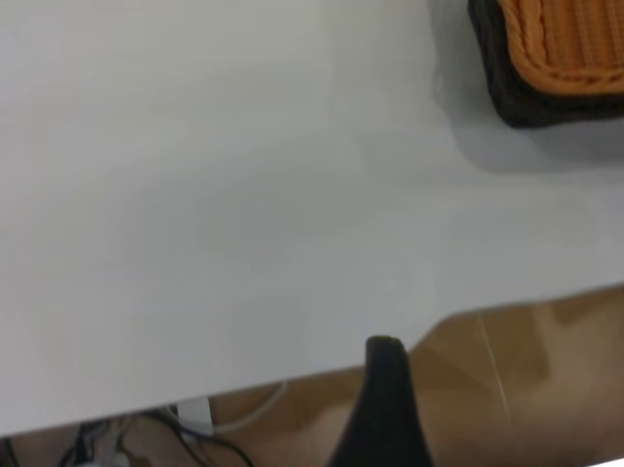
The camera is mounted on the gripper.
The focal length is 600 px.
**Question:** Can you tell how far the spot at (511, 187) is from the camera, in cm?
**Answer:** 47.6

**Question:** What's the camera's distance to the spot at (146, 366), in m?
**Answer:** 0.410

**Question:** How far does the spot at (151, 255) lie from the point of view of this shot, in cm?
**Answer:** 44.3

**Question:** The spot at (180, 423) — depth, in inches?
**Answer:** 54.2

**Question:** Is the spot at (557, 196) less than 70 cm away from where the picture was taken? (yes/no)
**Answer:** yes

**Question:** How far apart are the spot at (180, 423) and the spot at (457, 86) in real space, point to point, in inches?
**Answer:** 43.7

